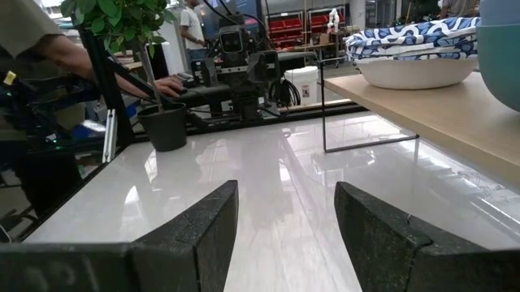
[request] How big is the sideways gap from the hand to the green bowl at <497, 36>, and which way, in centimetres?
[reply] right: 16
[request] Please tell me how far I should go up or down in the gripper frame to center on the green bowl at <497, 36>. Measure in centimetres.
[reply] up: 6
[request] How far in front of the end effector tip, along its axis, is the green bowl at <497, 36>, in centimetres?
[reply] 11
